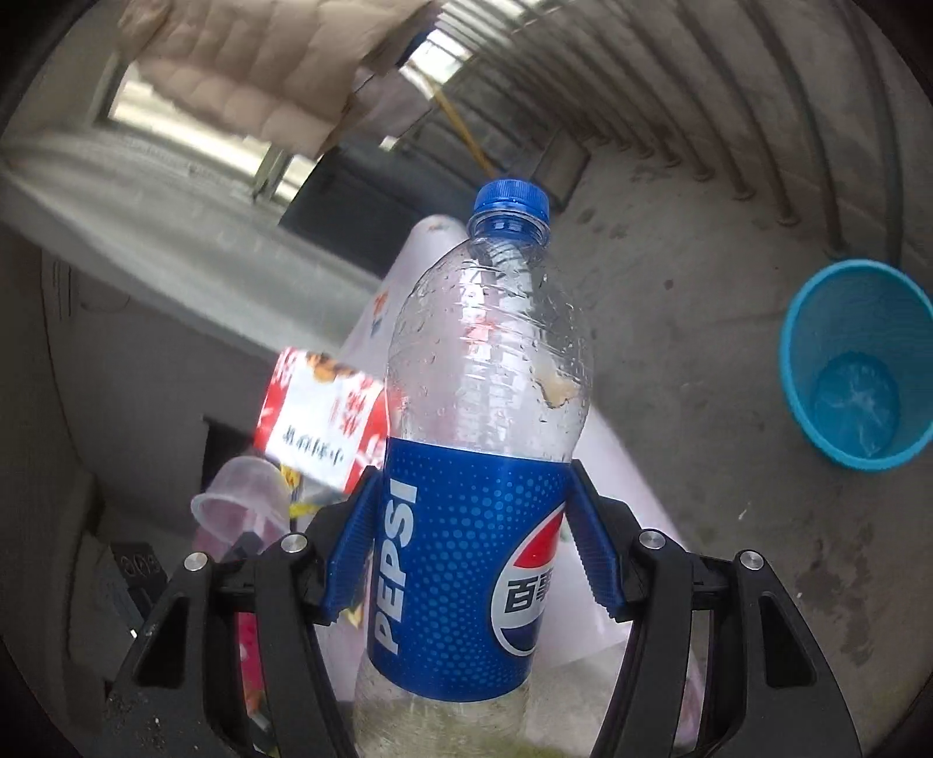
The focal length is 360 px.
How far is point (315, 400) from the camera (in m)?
0.369
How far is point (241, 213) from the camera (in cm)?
84.0
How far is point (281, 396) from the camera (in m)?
0.371
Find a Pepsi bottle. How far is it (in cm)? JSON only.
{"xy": [490, 367], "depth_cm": 9.6}
